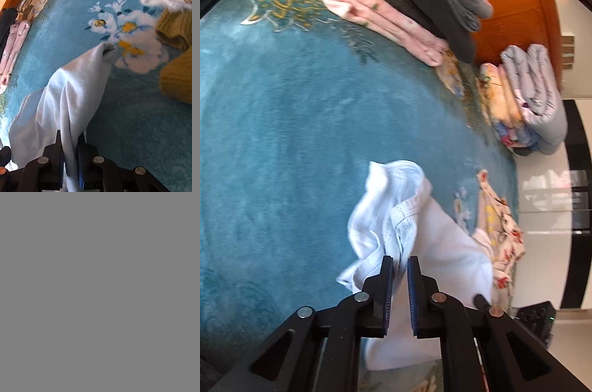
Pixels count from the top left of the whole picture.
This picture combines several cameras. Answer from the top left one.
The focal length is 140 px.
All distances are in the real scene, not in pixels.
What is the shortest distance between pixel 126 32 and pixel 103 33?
0.05m

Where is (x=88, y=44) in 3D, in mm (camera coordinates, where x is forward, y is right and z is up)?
(247, -13, 98)

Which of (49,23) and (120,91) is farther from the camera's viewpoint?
(49,23)

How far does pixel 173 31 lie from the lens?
0.12m

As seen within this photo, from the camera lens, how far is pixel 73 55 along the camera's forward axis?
0.26 meters

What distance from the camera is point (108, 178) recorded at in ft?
0.21

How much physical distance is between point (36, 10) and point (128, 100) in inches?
20.12

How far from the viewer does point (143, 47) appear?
18.0 cm

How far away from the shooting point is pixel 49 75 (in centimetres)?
30.1

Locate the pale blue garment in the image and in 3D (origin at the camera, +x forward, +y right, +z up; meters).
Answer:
(68, 88), at (0.113, -0.023, 0.007)

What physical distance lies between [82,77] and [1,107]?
534mm

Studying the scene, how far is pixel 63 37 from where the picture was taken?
0.30 m

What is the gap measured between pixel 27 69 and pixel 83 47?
0.23m

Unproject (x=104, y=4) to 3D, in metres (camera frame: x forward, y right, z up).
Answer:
(0.236, 0.026, 0.188)

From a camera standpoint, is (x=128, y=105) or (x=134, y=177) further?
(x=128, y=105)

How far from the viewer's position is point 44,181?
0.06 metres

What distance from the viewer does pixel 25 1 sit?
0.55 m

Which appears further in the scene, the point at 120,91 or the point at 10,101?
the point at 10,101
